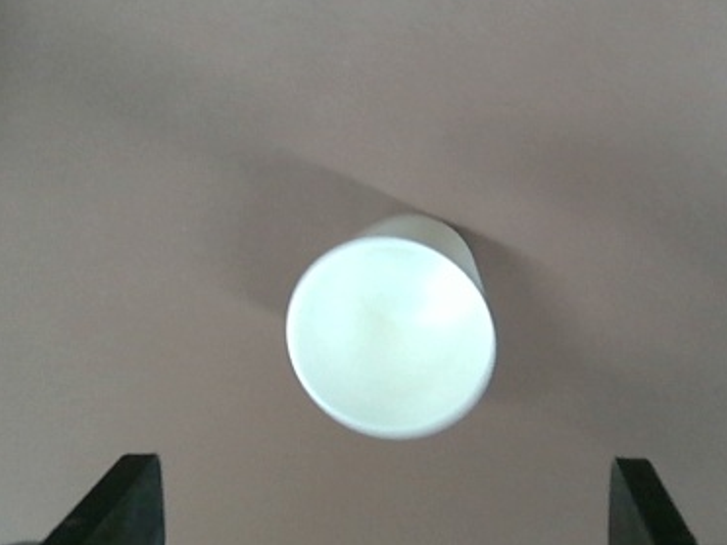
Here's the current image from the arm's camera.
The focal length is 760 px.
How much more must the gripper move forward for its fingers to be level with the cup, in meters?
0.134 m forward.

